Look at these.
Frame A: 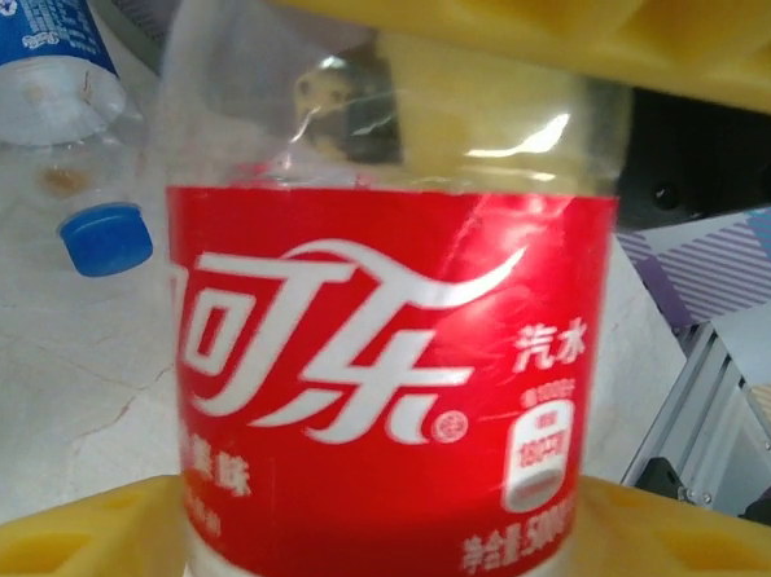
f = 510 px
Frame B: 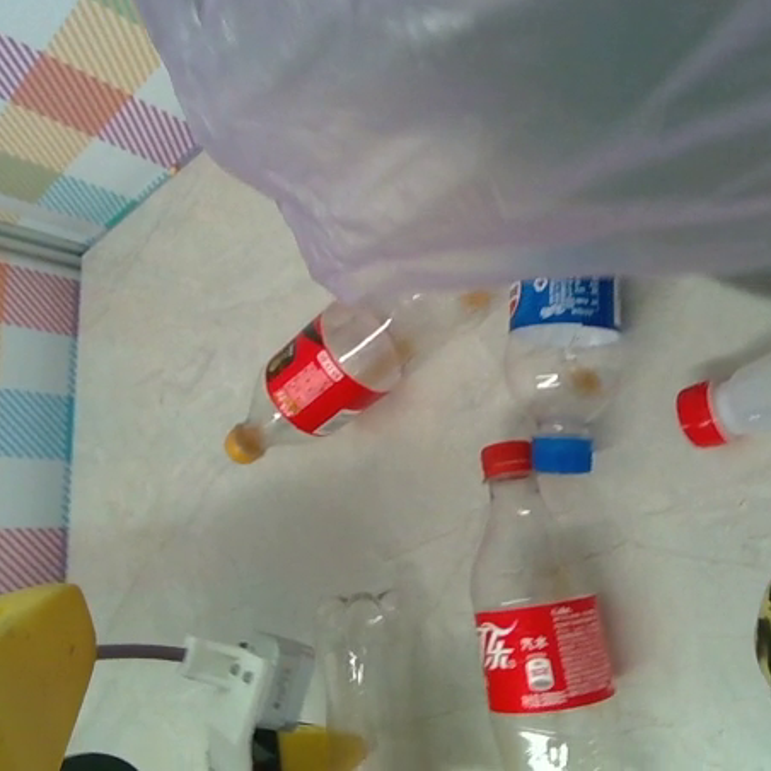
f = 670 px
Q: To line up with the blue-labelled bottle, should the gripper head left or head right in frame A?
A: left
